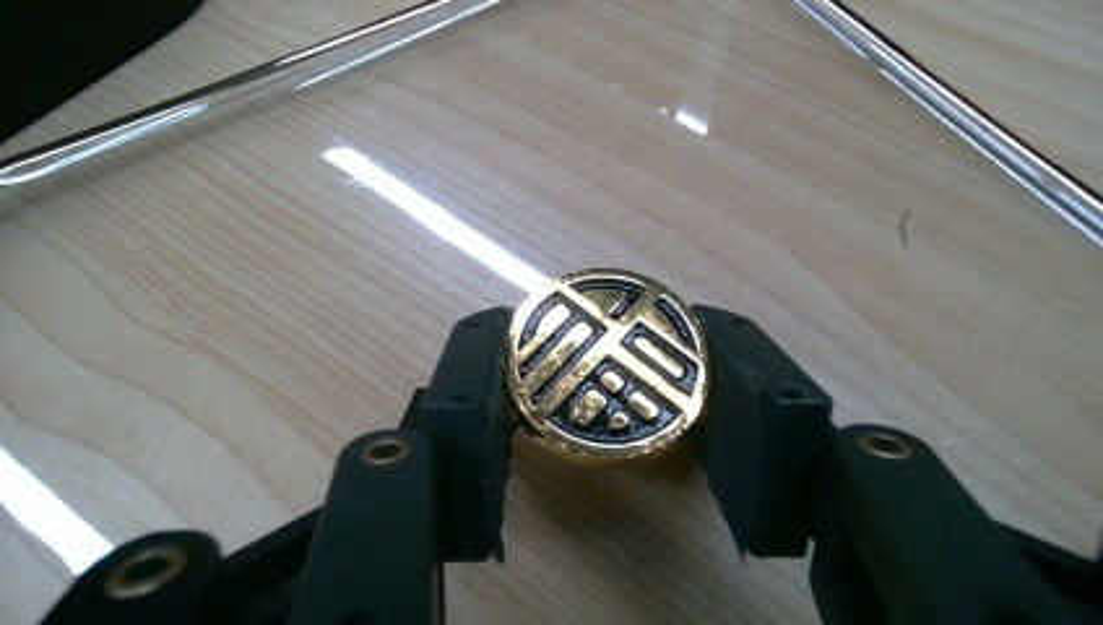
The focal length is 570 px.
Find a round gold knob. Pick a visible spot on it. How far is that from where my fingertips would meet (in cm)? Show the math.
Where the fingertips would meet: at (594, 355), depth ~ 11.2 cm
Round gold knob: at (607, 360), depth ~ 9.0 cm
Forward = object depth - fingertip depth = 9.0 - 11.2 = -2.2 cm
Right of the fingertips ~ 0.0 cm
Down from the fingertips ~ -0.1 cm
Straight-line distance = sqrt(forward**2 + right**2 + down**2) = sqrt((-2.2)**2 + 0.0**2 + (-0.1)**2) = 2.2 cm
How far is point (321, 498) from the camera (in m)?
0.109
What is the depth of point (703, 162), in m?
0.146
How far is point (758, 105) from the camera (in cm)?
15.5
